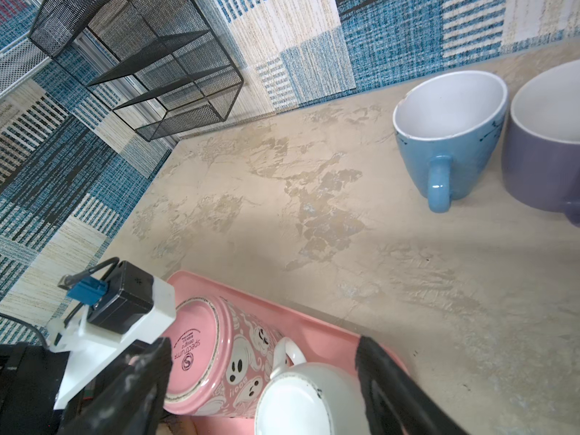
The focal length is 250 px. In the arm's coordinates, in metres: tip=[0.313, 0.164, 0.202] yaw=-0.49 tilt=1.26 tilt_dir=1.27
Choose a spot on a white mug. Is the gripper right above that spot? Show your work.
White mug: at (310, 401)
Spot straight below the gripper: (334, 390)
Offset right in the image ~ -0.013 m
Offset up in the image ~ -0.005 m
Image right, in the arm's axes = (cos(yaw), sin(yaw)) = (cos(-0.49), sin(-0.49)) = (0.882, -0.471)
Image up, in the arm's axes = (-sin(yaw), cos(yaw)) = (0.471, 0.882)
Move = offset right * image right + offset up * image up = -0.013 * (0.882, -0.471) + (-0.005) * (0.471, 0.882) = (-0.014, 0.002) m
Goal = tip + move = (0.313, 0.164) + (-0.014, 0.002) = (0.299, 0.166) m
Length of the move = sqrt((-0.014)**2 + 0.002**2) = 0.014 m
Lined up (within 0.02 m)? 0.014 < 0.02, so yes
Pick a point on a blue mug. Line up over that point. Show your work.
Blue mug: at (448, 116)
Spot straight below the gripper: (334, 390)
Offset right in the image ~ 0.159 m
Offset up in the image ~ 0.210 m
Image right, in the arm's axes = (cos(yaw), sin(yaw)) = (cos(-0.49), sin(-0.49)) = (0.882, -0.471)
Image up, in the arm's axes = (-sin(yaw), cos(yaw)) = (0.471, 0.882)
Move = offset right * image right + offset up * image up = 0.159 * (0.882, -0.471) + 0.210 * (0.471, 0.882) = (0.239, 0.110) m
Goal = tip + move = (0.313, 0.164) + (0.239, 0.110) = (0.552, 0.274) m
Length of the move = sqrt(0.239**2 + 0.110**2) = 0.263 m
Already lined up (within 0.02 m)? 0.263 >= 0.02, so no
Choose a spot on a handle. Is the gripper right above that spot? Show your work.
Handle: at (440, 162)
Spot straight below the gripper: (334, 390)
Offset right in the image ~ 0.122 m
Offset up in the image ~ 0.142 m
Image right, in the arm's axes = (cos(yaw), sin(yaw)) = (cos(-0.49), sin(-0.49)) = (0.882, -0.471)
Image up, in the arm's axes = (-sin(yaw), cos(yaw)) = (0.471, 0.882)
Move = offset right * image right + offset up * image up = 0.122 * (0.882, -0.471) + 0.142 * (0.471, 0.882) = (0.174, 0.068) m
Goal = tip + move = (0.313, 0.164) + (0.174, 0.068) = (0.487, 0.232) m
Length of the move = sqrt(0.174**2 + 0.068**2) = 0.187 m
Lined up (within 0.02 m)? 0.187 >= 0.02, so no
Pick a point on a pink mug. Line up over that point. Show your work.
Pink mug: at (223, 343)
Spot straight below the gripper: (334, 390)
Offset right in the image ~ -0.075 m
Offset up in the image ~ 0.032 m
Image right, in the arm's axes = (cos(yaw), sin(yaw)) = (cos(-0.49), sin(-0.49)) = (0.882, -0.471)
Image up, in the arm's axes = (-sin(yaw), cos(yaw)) = (0.471, 0.882)
Move = offset right * image right + offset up * image up = -0.075 * (0.882, -0.471) + 0.032 * (0.471, 0.882) = (-0.051, 0.064) m
Goal = tip + move = (0.313, 0.164) + (-0.051, 0.064) = (0.262, 0.228) m
Length of the move = sqrt((-0.051)**2 + 0.064**2) = 0.082 m
Already lined up (within 0.02 m)? 0.082 >= 0.02, so no
